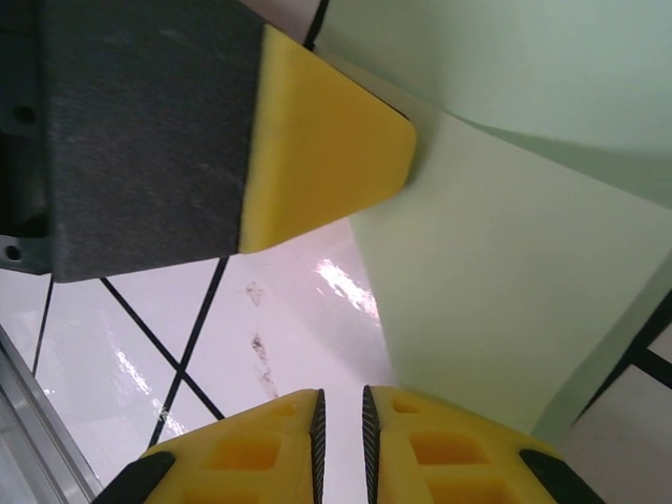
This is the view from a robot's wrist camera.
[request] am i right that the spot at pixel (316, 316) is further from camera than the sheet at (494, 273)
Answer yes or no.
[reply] yes
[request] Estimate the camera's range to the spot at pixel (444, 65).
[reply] about 3.6 inches
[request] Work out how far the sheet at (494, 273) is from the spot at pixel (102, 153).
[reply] about 3.1 inches
